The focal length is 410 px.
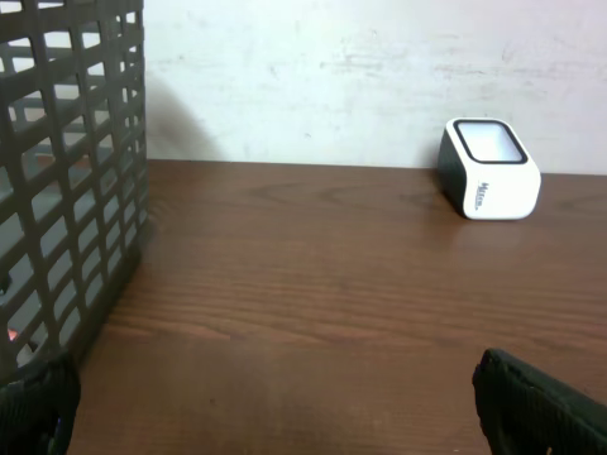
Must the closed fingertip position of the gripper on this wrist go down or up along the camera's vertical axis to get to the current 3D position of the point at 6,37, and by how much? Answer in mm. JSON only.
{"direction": "up", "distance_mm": 108}

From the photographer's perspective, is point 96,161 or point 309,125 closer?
point 96,161

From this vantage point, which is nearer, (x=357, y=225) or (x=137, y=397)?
(x=137, y=397)

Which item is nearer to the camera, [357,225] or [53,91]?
[53,91]

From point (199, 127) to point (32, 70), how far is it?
42.2 cm

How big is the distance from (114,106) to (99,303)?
144 mm

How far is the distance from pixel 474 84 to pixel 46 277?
1.832 ft

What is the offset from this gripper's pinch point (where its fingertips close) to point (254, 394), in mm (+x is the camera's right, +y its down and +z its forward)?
(-25, 79, 179)

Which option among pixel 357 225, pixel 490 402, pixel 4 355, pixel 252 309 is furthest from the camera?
pixel 357 225

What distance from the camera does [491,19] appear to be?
20.81 inches

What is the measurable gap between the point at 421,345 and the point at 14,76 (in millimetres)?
308

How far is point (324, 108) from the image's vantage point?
0.577 m

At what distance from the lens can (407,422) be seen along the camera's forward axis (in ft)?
0.875

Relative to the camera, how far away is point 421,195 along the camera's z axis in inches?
21.53

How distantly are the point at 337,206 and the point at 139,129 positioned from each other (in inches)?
10.08

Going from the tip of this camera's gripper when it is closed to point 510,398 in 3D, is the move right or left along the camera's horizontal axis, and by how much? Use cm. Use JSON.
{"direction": "right", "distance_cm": 4.7}

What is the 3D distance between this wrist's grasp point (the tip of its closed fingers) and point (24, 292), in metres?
0.156

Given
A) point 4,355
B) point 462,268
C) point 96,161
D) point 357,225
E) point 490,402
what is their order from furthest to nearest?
point 357,225 → point 462,268 → point 96,161 → point 4,355 → point 490,402

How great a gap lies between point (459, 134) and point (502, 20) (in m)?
0.157

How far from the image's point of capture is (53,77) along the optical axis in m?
0.186

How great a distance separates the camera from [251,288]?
0.366 metres

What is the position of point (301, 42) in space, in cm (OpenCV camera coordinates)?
(-0.3, -24.0, 53.3)

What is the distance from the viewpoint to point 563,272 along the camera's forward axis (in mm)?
420

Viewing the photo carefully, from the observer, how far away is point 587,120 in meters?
0.598

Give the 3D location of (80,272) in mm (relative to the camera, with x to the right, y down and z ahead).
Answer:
(-141, 28, 248)

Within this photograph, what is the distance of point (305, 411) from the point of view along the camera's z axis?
26.7 centimetres

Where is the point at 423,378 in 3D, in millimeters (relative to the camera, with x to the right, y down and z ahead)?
(84, 107, 297)
